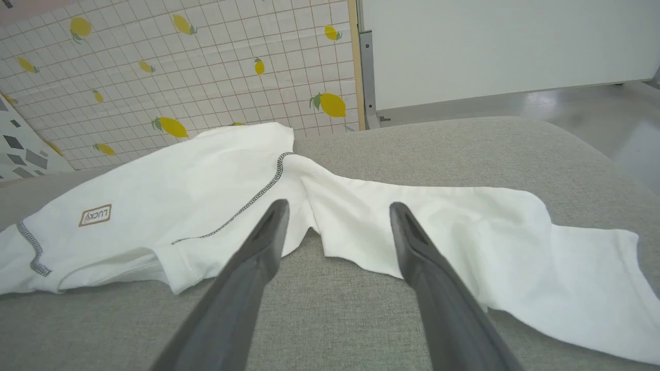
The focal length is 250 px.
**In the actual world, point (186, 222) is how far from point (111, 107)?**
928 millimeters

**What's the z-distance of point (186, 222) from the camera?**
268 millimeters

**How far is it from point (259, 240) over to point (320, 345)?**
124 millimeters

**Quick one: depth of point (259, 240)?**
80 millimeters

